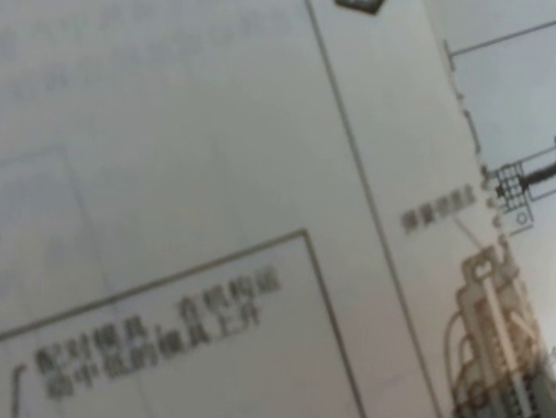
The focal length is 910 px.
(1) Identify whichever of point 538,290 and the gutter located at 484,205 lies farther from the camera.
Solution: point 538,290
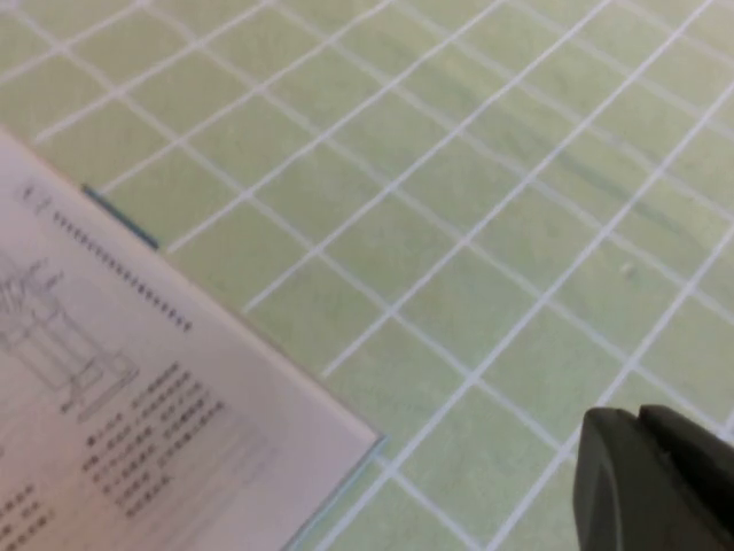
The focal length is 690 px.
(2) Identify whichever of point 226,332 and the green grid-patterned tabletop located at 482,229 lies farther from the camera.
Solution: green grid-patterned tabletop located at 482,229
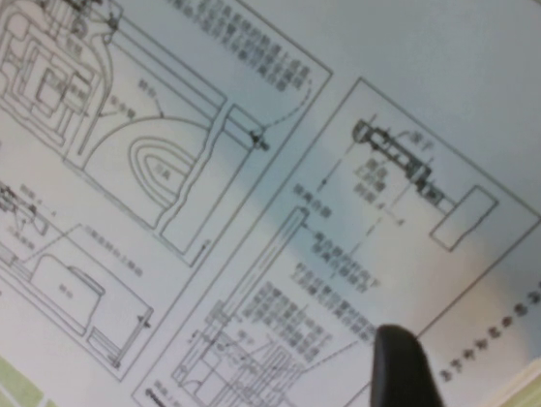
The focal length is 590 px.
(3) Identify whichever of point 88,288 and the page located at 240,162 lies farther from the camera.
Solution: point 88,288
